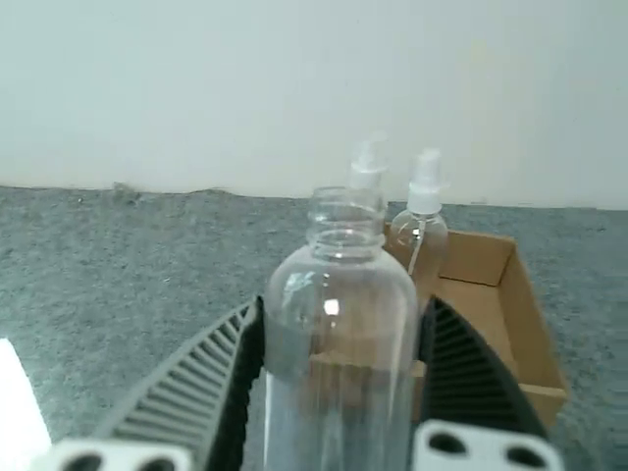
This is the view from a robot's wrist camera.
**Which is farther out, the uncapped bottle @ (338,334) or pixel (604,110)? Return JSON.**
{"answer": "pixel (604,110)"}

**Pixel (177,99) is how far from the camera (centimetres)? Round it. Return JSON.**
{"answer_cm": 48}

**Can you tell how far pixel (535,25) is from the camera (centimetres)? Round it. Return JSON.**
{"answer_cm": 43}

